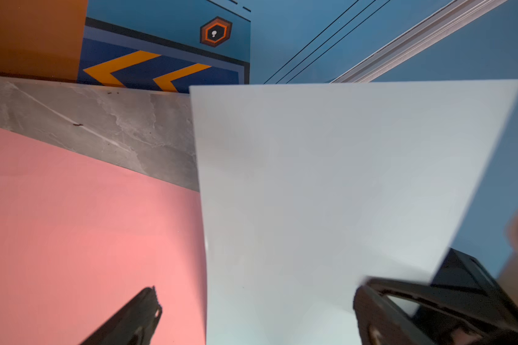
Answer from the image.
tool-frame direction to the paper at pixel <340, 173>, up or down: Up.
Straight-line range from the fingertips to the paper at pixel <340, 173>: 9.8 cm.
